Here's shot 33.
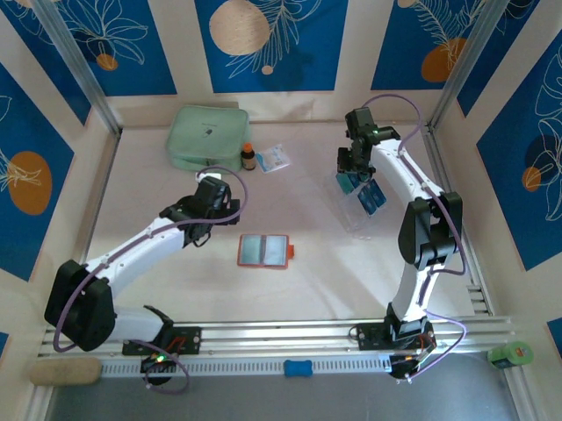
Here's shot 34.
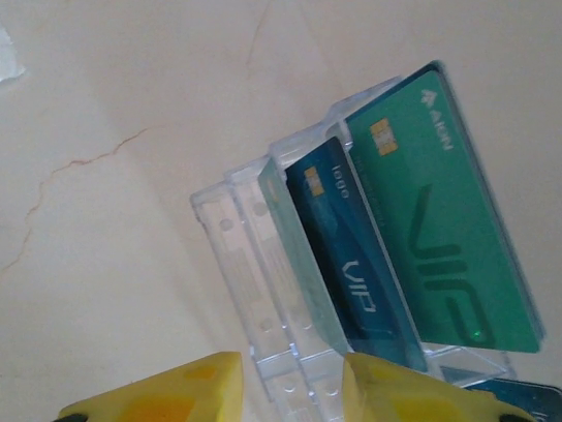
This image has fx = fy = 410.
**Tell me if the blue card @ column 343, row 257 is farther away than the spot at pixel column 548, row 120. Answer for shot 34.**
No.

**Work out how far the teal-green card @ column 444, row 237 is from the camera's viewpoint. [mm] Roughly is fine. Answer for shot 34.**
Roughly 125 mm.

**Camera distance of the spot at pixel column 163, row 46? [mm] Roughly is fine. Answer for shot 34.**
Roughly 232 mm.

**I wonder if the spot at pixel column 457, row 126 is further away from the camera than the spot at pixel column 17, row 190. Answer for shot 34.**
No.

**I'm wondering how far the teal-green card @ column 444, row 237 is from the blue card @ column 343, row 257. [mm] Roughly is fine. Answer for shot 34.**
Roughly 41 mm.

